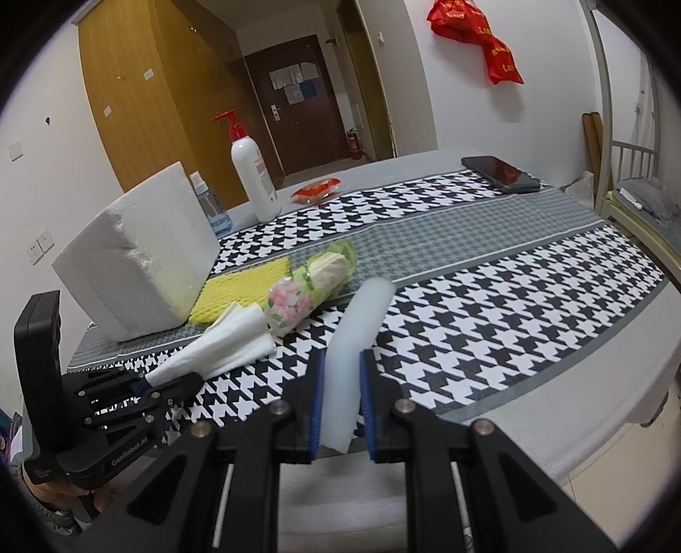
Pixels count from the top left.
1. Measure how much further back the point at x=359, y=309 is relative to the point at x=311, y=369. No need to be exact.
5 cm more distance.
2. Estimate the distance that separates the point at x=215, y=218 and the point at x=276, y=89. No need to be exact.
I'd say 360 cm.
3. Estimate how far from the lens the point at x=276, y=89 is. No need to be exact.
Roughly 276 cm from the viewpoint.
4. Estimate the distance between the camera and the point at x=215, y=218. No need to be exact.
The point at x=215, y=218 sits about 42 cm away.
